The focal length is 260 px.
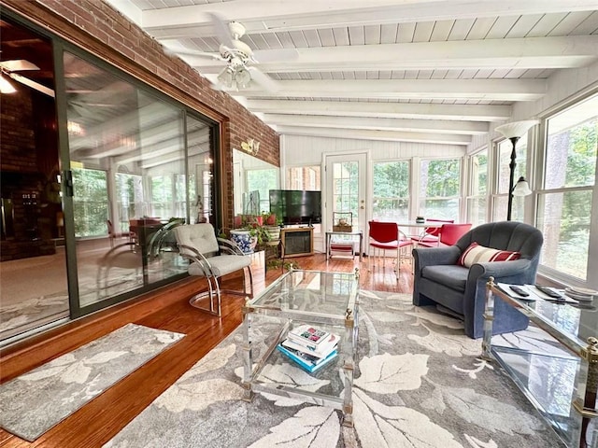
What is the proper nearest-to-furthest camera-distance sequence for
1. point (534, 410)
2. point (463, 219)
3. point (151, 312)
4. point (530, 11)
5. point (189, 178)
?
point (534, 410), point (530, 11), point (151, 312), point (189, 178), point (463, 219)

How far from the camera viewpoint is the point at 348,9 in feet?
5.81

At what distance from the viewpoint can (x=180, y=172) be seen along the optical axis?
306 cm

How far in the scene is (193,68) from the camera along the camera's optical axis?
9.63 feet

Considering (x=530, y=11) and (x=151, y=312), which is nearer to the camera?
(x=530, y=11)

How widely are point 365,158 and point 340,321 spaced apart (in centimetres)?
424

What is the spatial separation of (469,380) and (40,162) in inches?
207

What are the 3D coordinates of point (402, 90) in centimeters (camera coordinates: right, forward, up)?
(115, 285, 149)

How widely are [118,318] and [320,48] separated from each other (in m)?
3.00

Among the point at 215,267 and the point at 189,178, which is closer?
the point at 215,267

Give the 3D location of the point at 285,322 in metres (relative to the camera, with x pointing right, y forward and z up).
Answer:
(-0.11, 2.05, -0.79)

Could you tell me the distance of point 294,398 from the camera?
130cm

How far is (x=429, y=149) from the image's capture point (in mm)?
4621

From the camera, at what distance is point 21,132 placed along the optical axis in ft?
11.0

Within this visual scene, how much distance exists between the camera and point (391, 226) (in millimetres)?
3549

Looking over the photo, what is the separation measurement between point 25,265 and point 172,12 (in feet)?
12.5

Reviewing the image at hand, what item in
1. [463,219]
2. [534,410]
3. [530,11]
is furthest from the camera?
[463,219]

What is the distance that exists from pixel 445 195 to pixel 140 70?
478cm

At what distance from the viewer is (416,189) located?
475 centimetres

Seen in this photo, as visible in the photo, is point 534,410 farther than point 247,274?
No

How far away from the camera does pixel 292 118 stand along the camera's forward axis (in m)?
4.59

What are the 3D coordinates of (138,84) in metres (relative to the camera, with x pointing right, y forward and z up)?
(-1.53, 2.45, 1.33)

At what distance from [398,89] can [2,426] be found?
3858 millimetres
